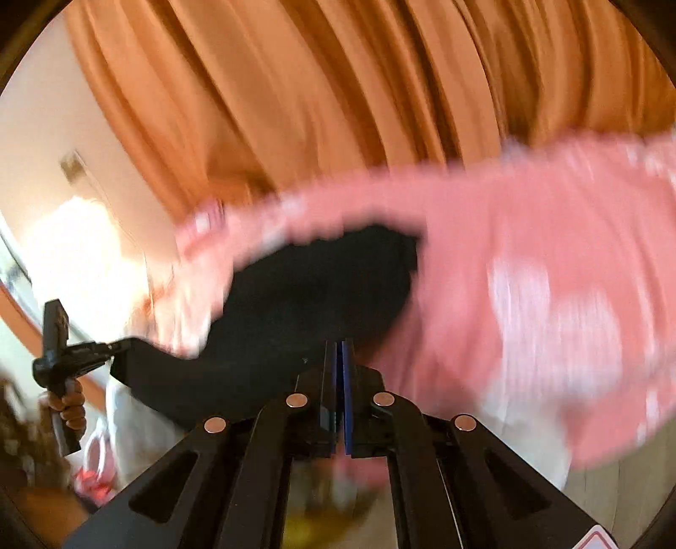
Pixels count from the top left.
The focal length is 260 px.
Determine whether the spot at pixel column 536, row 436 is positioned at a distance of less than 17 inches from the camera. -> Yes
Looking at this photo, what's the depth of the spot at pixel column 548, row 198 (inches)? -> I'd estimate 16.0 inches.
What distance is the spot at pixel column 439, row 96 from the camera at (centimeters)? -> It's roughly 44.0 centimeters from the lens.
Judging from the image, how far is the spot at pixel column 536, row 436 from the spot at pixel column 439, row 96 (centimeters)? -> Roughly 63.9 centimeters in a straight line.
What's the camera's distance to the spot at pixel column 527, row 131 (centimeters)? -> Roughly 45.4 centimeters from the viewpoint.
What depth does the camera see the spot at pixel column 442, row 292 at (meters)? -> The camera is 0.384 meters from the spot at pixel column 442, row 292.
